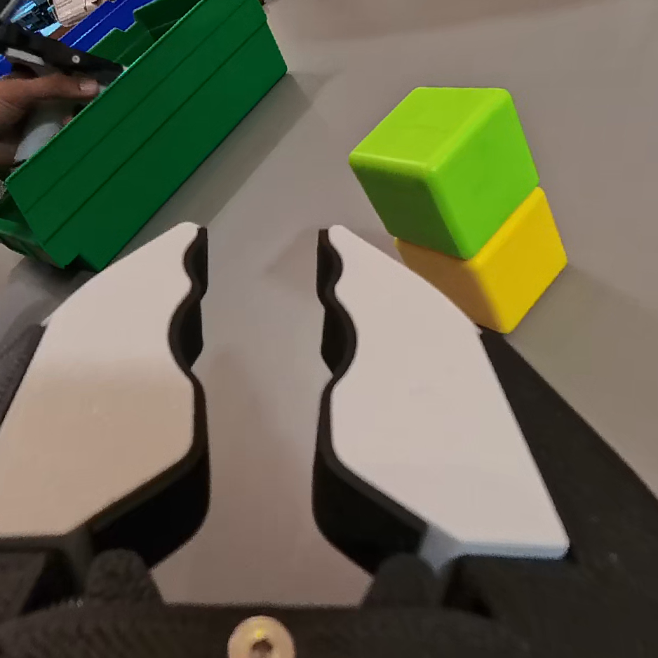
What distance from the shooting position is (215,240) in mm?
377

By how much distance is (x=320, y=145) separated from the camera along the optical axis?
15.39 inches

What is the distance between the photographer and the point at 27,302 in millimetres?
464

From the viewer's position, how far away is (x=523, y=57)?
339 mm

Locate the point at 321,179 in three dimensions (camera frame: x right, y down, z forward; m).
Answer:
(-0.006, -0.102, 0.361)

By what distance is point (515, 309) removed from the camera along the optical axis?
0.721 ft

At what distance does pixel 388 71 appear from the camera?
41.2 centimetres

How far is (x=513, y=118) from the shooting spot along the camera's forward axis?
0.182m

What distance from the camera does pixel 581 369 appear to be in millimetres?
205

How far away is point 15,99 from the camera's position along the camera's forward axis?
0.396 metres
